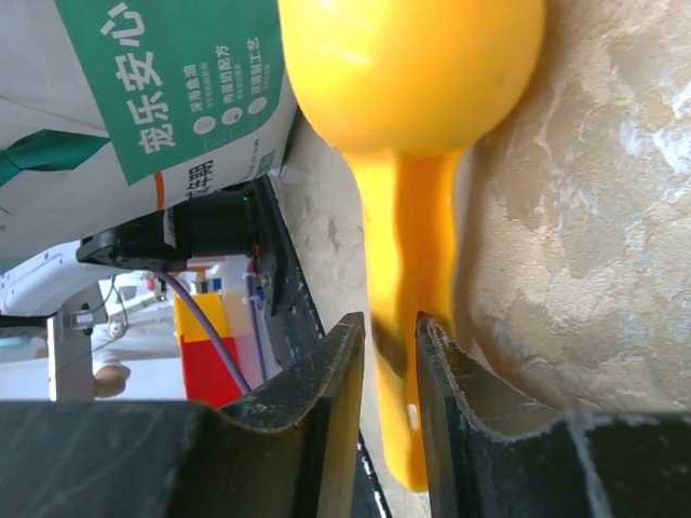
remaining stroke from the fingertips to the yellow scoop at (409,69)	0.9 cm
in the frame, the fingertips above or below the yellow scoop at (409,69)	below
